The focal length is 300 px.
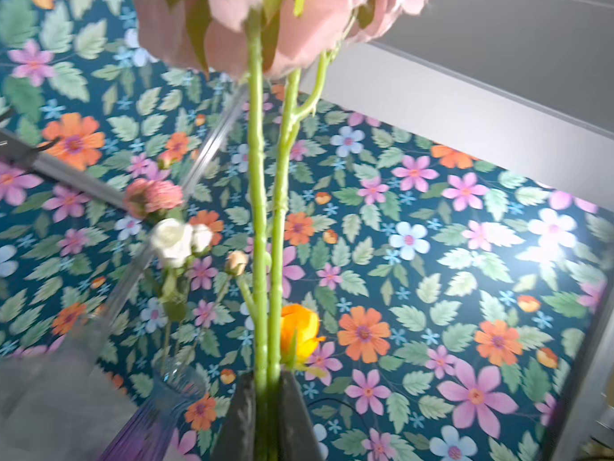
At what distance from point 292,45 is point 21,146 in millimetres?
576

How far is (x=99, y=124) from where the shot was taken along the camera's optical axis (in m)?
0.555

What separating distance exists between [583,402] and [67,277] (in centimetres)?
111.5

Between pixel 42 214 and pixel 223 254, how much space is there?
42.5 centimetres

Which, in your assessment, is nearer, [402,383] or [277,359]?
[277,359]

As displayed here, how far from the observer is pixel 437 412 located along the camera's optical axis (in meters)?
0.704

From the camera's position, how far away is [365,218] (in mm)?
806

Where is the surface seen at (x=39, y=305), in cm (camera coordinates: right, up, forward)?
(-61.4, -16.2, 61.7)

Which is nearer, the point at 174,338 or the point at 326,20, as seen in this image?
the point at 326,20

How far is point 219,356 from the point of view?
2.550ft

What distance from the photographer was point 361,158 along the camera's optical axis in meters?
0.842

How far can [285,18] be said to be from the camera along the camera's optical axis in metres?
0.076

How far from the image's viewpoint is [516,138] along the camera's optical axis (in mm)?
905

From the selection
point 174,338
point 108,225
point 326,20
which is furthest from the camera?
point 174,338

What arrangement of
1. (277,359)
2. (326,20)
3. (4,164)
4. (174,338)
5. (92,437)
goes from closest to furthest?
1. (326,20)
2. (277,359)
3. (4,164)
4. (92,437)
5. (174,338)

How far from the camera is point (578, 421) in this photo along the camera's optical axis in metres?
0.652

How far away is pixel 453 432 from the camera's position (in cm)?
69.4

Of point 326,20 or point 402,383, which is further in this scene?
point 402,383

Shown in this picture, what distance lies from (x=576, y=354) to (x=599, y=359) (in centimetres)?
3.4

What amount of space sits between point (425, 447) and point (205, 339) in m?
0.559

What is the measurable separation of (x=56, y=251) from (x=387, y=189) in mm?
804

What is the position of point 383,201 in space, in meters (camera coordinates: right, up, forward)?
(0.191, 0.073, 0.810)

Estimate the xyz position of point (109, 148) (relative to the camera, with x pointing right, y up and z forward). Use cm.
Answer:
(-43.5, 16.8, 59.9)
